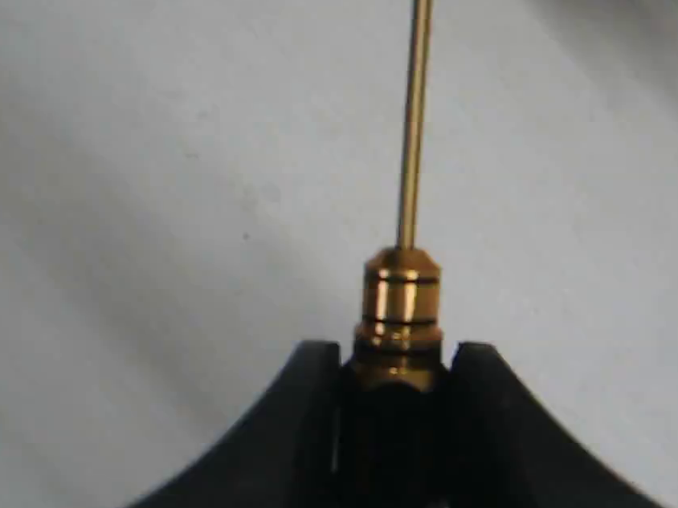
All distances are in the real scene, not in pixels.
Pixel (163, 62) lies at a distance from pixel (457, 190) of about 108 millimeters.
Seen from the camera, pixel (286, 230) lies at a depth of 243 millimeters.
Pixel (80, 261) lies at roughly 243 millimeters from the camera.
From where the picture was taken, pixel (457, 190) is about 244 millimeters away.
